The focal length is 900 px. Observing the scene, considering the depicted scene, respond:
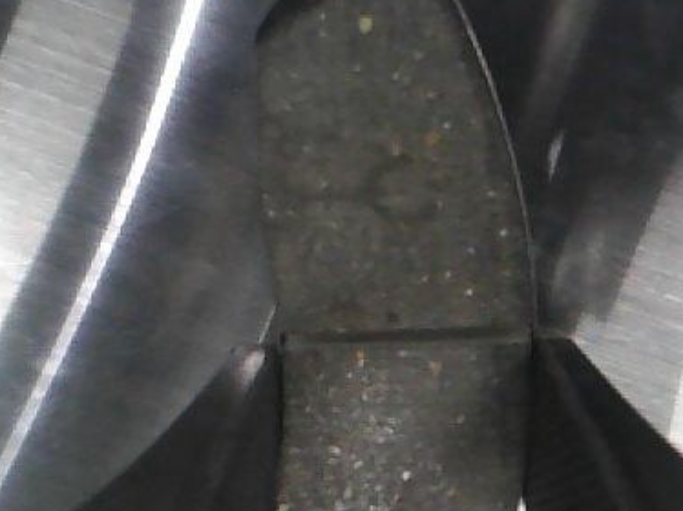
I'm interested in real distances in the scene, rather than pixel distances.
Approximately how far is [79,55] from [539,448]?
92 mm

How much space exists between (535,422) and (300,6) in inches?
2.31

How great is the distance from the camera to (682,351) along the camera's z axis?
0.132 m

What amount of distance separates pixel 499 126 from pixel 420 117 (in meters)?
0.010

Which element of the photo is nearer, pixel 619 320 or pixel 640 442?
pixel 640 442

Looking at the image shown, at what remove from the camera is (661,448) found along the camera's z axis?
8.8 centimetres

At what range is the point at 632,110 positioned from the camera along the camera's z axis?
0.123 m

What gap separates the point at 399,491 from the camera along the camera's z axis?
116 millimetres

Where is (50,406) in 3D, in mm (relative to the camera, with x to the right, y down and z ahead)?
(-47, 24, 152)

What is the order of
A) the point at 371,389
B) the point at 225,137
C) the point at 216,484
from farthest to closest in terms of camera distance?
the point at 225,137 > the point at 371,389 > the point at 216,484

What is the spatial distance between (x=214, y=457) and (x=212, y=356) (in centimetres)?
5.7

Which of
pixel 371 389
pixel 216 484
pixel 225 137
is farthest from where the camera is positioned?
pixel 225 137

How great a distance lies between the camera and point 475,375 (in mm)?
102

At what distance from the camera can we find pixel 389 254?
4.52 inches

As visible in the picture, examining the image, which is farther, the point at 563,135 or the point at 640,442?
the point at 563,135

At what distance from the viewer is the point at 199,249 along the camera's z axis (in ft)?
0.469

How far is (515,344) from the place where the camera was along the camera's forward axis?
4.47 inches

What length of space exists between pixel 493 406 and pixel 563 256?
1.69 inches

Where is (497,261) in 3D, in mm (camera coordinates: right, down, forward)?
(20, 1, 114)

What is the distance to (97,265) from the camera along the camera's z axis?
0.145m

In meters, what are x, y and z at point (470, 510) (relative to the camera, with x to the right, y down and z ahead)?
(0.014, 0.026, 0.096)

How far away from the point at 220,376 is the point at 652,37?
73 mm

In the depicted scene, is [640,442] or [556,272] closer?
[640,442]
